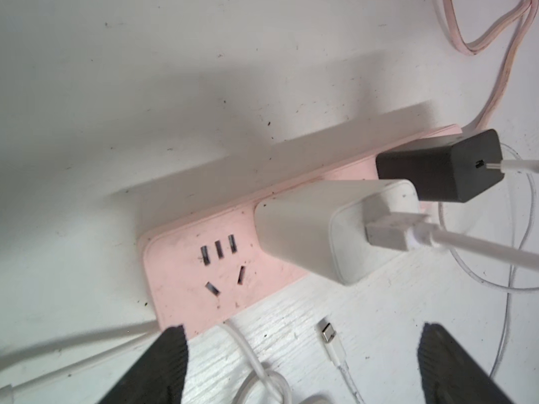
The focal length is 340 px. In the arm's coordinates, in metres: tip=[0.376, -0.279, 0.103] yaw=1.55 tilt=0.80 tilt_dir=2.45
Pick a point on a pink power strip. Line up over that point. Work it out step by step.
Pink power strip: at (209, 270)
Spot straight below the gripper: (227, 290)
Error right in the picture ≈ -0.008 m
Error up in the picture ≈ 0.009 m
Picture right, in the arm's axes = (cos(yaw), sin(yaw)) = (cos(1.55), sin(1.55)) = (0.021, 1.000)
Picture up, in the arm's axes = (-sin(yaw), cos(yaw)) = (-1.000, 0.021)
Move = error right × picture right + error up × picture up = -0.008 × (0.021, 1.000) + 0.009 × (-1.000, 0.021) = (-0.009, -0.008) m
New position = tip + move = (0.376, -0.279) + (-0.009, -0.008) = (0.367, -0.287) m
Length of the move = √((-0.009)² + (-0.008)²) = 0.012 m
Lined up before moving (within 0.02 m)? 0.012 < 0.02, so yes
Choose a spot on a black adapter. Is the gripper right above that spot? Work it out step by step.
Black adapter: at (443, 163)
Spot straight below the gripper: (227, 290)
Error right in the picture ≈ 0.093 m
Error up in the picture ≈ 0.053 m
Picture right, in the arm's axes = (cos(yaw), sin(yaw)) = (cos(1.55), sin(1.55)) = (0.021, 1.000)
Picture up, in the arm's axes = (-sin(yaw), cos(yaw)) = (-1.000, 0.021)
Move = error right × picture right + error up × picture up = 0.093 × (0.021, 1.000) + 0.053 × (-1.000, 0.021) = (-0.051, 0.094) m
New position = tip + move = (0.376, -0.279) + (-0.051, 0.094) = (0.325, -0.185) m
Length of the move = √((-0.051)² + 0.094²) = 0.107 m
Lined up (within 0.02 m)? 0.107 ≥ 0.02, so no
